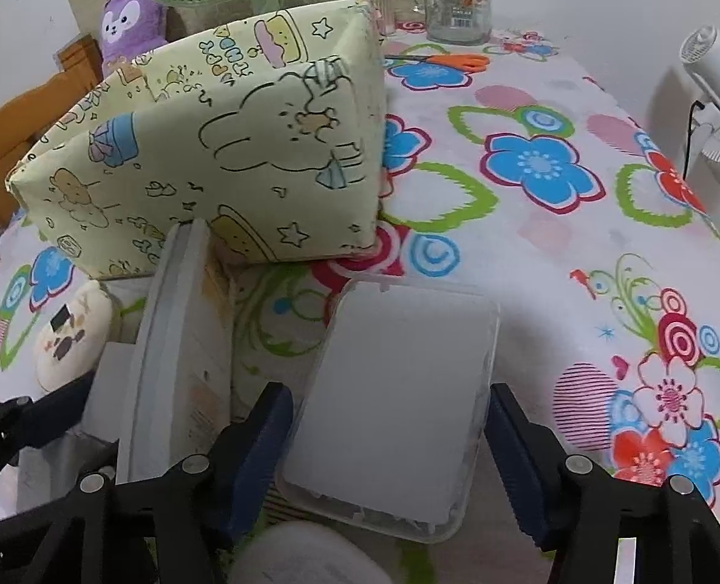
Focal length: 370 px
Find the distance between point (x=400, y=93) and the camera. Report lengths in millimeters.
285 mm.

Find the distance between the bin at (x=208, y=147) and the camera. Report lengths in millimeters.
119 mm.

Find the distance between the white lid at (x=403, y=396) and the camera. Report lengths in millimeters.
101 mm.

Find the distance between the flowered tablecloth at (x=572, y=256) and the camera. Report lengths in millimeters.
163 mm.

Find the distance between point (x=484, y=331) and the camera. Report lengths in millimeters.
109 mm.

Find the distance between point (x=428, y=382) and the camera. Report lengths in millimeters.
102 mm.

